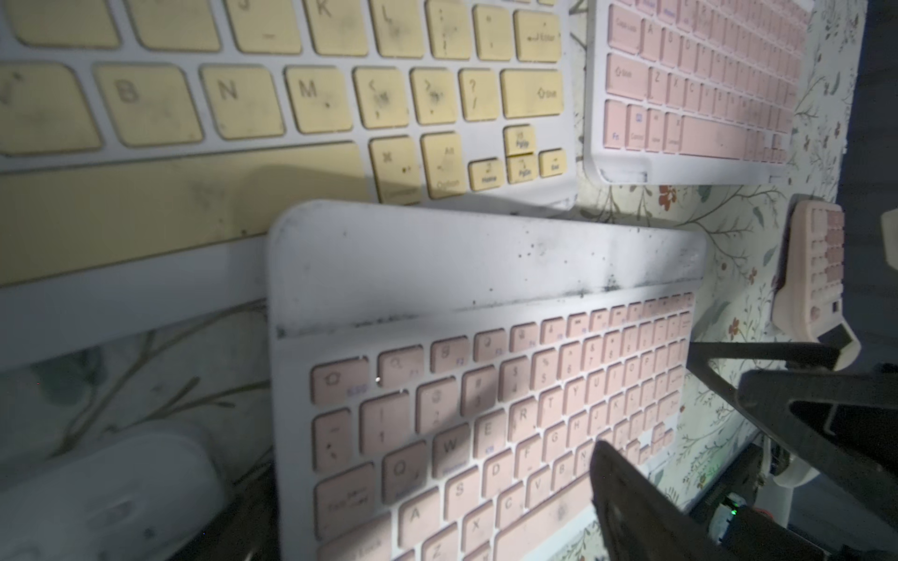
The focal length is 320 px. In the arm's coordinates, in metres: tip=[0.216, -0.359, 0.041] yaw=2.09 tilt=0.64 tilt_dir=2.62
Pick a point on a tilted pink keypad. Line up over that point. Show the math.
Tilted pink keypad: pixel (486, 398)
Spot straight below the gripper: (436, 444)
Gap right in the image: about 0.020 m
Gap up in the image: about 0.008 m
Image right, in the arm's axes = (cos(yaw), sin(yaw)) = (cos(2.09), sin(2.09)) = (-0.496, 0.868)
Image up, in the arm's axes = (-sin(yaw), cos(yaw)) = (-0.868, -0.496)
Move = gap right * image right + gap up * image up = 0.020 * (-0.496, 0.868) + 0.008 * (-0.868, -0.496) = (-0.017, 0.013) m
Target = tip + move = (0.216, -0.359) + (-0.017, 0.013) = (0.199, -0.346) m
Length of the move = sqrt((-0.017)^2 + 0.013^2) = 0.021 m
Lined up before the move (within 0.02 m)? 0.021 >= 0.02, so no
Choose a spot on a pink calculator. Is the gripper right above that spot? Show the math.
Pink calculator: pixel (817, 262)
Spot straight below the gripper: (436, 444)
Gap right in the image: about 0.390 m
Gap up in the image: about 0.032 m
Image right, in the arm's axes = (cos(yaw), sin(yaw)) = (cos(2.09), sin(2.09)) = (-0.496, 0.868)
Image up, in the arm's axes = (-sin(yaw), cos(yaw)) = (-0.868, -0.496)
Move = gap right * image right + gap up * image up = 0.390 * (-0.496, 0.868) + 0.032 * (-0.868, -0.496) = (-0.221, 0.323) m
Target = tip + move = (0.216, -0.359) + (-0.221, 0.323) = (-0.005, -0.036) m
Length of the move = sqrt((-0.221)^2 + 0.323^2) = 0.391 m
Lined up (within 0.02 m)? 0.391 >= 0.02, so no
